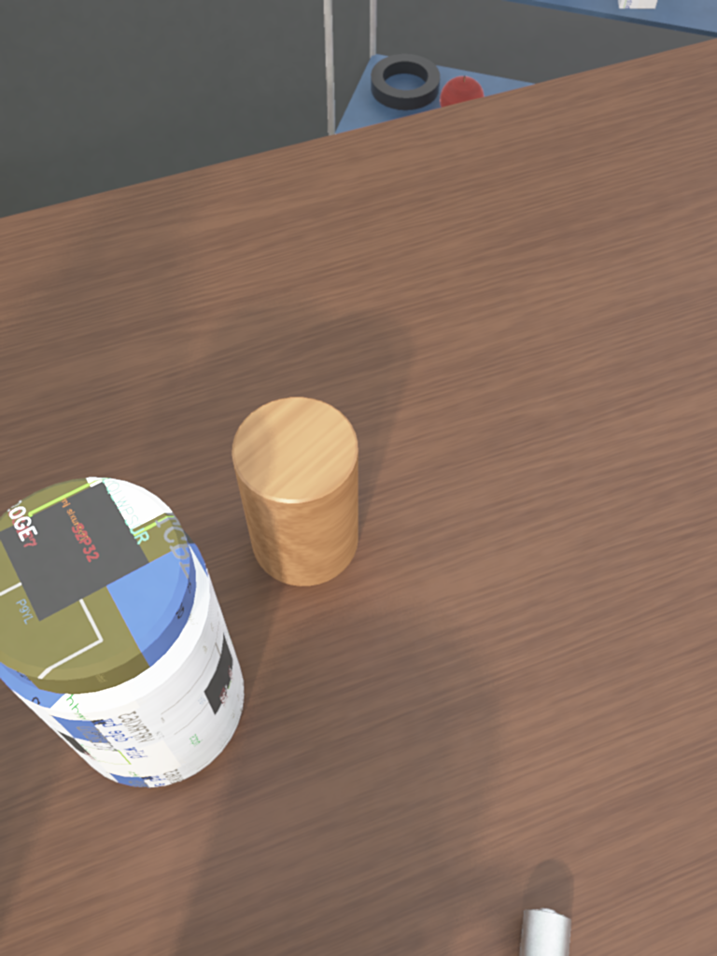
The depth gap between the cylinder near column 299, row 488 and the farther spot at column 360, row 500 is 7.3cm.
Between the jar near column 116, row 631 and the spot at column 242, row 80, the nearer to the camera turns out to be the jar near column 116, row 631.
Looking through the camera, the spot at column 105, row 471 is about 37.0cm away.
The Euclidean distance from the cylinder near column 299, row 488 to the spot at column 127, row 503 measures 6.8cm.
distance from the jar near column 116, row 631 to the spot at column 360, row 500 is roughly 15.8cm
